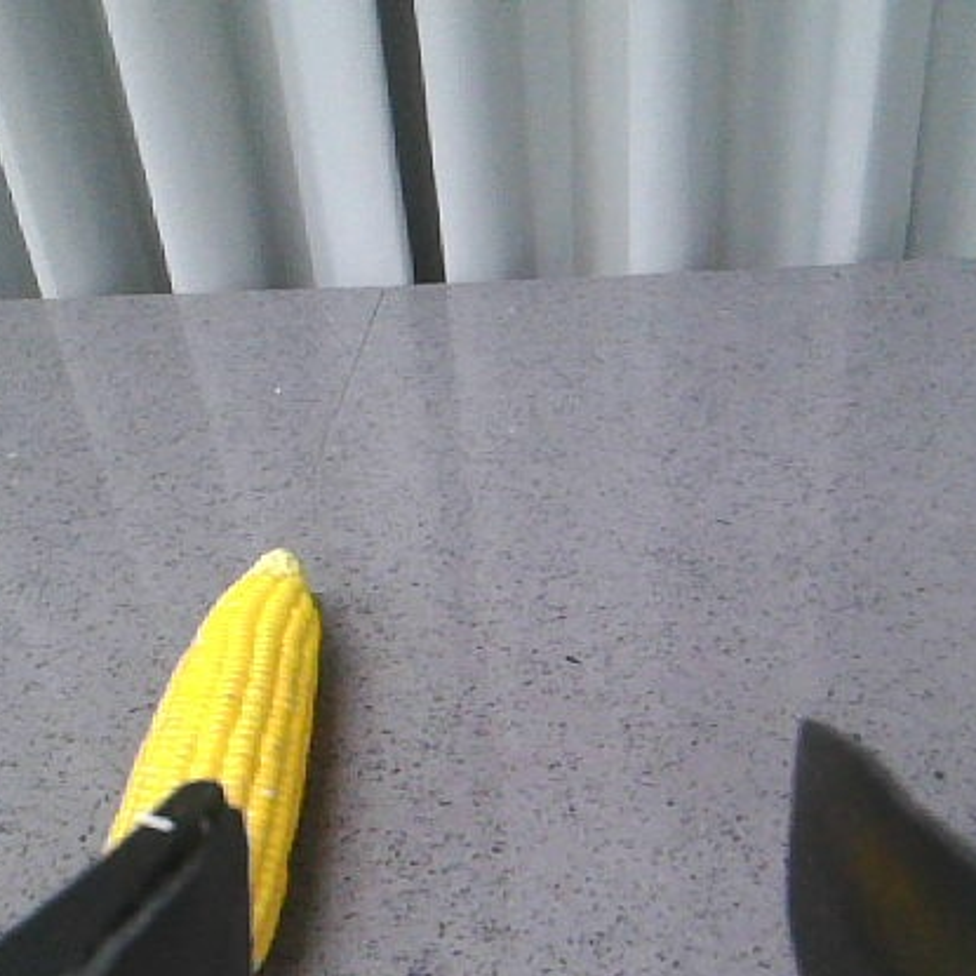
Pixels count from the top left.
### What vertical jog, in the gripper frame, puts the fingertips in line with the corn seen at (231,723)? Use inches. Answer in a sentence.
For the arm to point straight at the corn seen at (231,723), its up/down shift in the gripper's frame is 3.8 inches down.

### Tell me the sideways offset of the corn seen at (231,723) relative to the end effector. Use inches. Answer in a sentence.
Compared with the fingertips, the corn seen at (231,723) sits off to the side by 3.3 inches to the left.

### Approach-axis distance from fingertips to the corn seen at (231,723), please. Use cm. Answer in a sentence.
The approach depth from the fingertips to the corn seen at (231,723) is about 19.6 centimeters.

